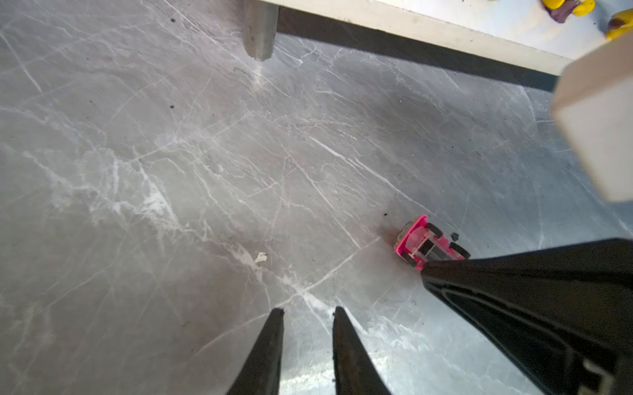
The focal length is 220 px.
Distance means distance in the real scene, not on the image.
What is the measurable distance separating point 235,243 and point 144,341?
0.063 metres

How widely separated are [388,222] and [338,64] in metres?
0.139

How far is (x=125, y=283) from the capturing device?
0.120 m

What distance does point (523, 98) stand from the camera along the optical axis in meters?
0.277

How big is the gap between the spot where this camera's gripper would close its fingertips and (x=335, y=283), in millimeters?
62

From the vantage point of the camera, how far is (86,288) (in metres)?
0.115

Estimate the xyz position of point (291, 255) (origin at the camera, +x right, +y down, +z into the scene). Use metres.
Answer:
(-0.011, 0.039, 0.149)

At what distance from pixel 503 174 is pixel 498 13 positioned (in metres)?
0.138

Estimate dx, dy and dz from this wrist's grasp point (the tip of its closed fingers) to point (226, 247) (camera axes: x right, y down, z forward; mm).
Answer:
(-50, -19, 44)

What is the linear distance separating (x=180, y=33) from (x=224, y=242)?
148mm

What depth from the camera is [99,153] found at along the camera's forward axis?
13.1 cm

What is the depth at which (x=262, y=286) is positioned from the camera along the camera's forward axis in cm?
13.9

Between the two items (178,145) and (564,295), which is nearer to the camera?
(564,295)

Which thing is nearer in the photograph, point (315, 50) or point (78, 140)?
point (78, 140)

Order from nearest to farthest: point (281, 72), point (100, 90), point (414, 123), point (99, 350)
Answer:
1. point (99, 350)
2. point (100, 90)
3. point (281, 72)
4. point (414, 123)

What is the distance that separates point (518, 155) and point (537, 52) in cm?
10.5

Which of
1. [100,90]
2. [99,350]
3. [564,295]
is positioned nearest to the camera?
[564,295]

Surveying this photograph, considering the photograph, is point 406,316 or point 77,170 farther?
point 406,316

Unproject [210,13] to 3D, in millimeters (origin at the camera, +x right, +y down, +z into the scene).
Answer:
(-78, -133, 176)

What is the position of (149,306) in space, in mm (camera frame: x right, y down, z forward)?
(-86, 58, 120)

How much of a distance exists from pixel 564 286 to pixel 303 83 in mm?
186

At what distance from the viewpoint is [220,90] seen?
16.3 centimetres

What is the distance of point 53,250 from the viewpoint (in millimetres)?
114

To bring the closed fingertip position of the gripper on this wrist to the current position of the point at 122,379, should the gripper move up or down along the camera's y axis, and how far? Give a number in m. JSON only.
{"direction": "down", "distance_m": 0.036}

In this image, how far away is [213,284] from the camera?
131 mm

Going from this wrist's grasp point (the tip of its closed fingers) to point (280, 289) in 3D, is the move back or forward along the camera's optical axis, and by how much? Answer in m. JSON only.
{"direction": "forward", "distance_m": 0.047}

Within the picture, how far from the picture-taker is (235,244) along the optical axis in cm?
14.0
